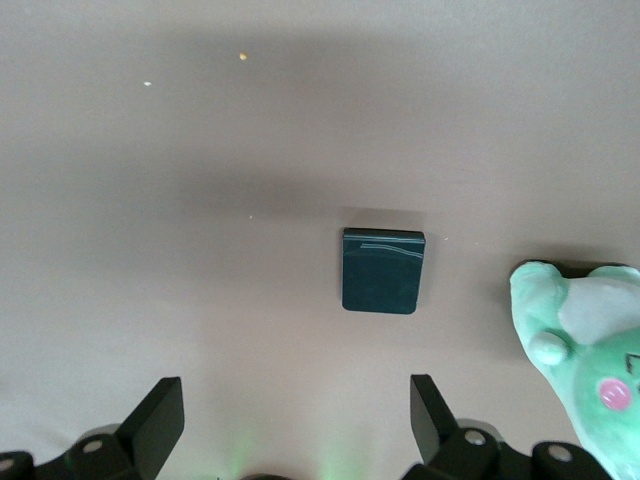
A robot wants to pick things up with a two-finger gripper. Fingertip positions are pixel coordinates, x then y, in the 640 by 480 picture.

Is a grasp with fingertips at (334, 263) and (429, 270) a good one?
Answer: Yes

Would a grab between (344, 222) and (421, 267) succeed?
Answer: No

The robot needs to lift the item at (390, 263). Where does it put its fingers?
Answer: [[332, 267], [431, 274]]

